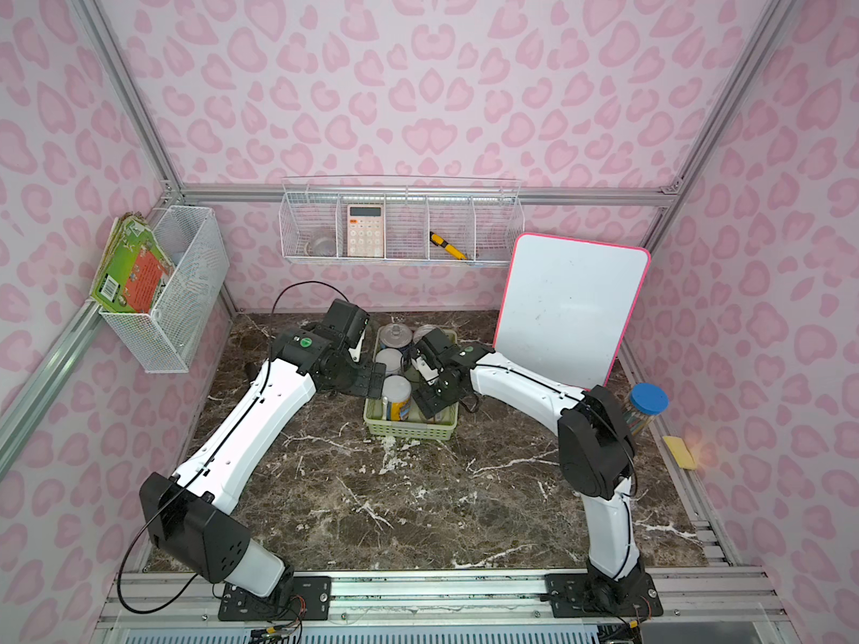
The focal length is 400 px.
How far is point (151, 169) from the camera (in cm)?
89.3
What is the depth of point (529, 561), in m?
0.791
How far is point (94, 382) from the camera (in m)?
0.739
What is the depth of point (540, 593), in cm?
76.1
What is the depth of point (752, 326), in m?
0.805
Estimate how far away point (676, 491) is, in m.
0.880
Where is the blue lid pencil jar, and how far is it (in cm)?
(648, 400), 79.6 cm
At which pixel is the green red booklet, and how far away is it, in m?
(133, 267), 0.744 m
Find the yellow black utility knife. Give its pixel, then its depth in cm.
(436, 240), 100.7 cm
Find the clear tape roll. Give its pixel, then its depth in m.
(324, 247), 0.988 m
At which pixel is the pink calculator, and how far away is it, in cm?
(365, 221), 96.3 cm
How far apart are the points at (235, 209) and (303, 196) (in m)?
0.204
